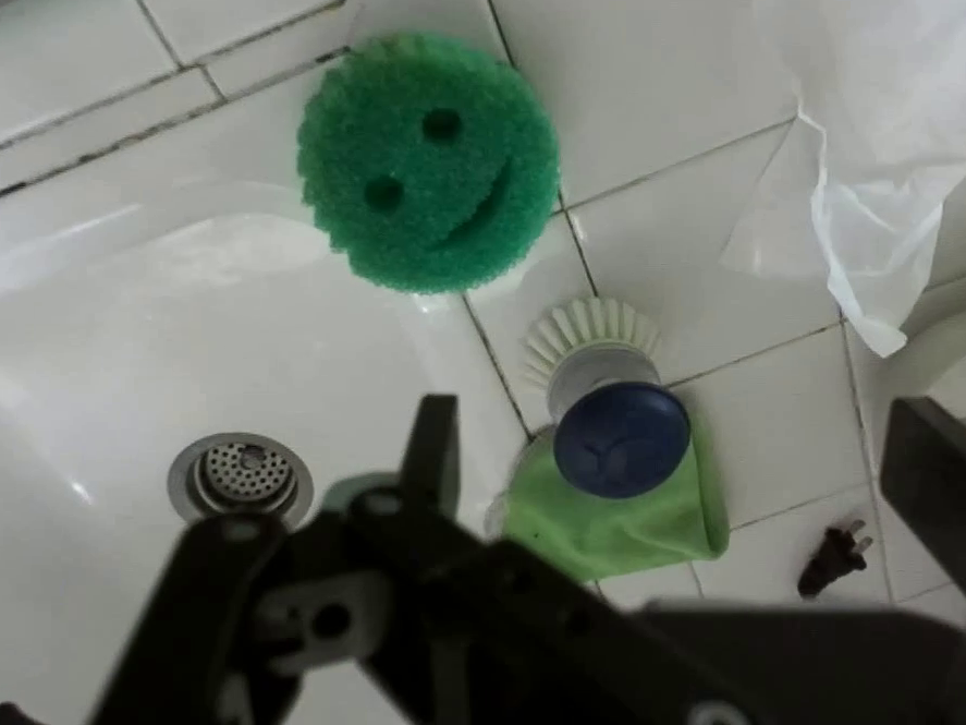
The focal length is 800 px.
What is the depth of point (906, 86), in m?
0.33
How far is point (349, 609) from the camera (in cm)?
11.4
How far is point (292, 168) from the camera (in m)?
0.33
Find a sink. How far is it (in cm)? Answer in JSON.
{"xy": [96, 399], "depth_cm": 59.1}
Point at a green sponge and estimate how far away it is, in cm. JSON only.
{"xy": [433, 169], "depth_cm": 29.8}
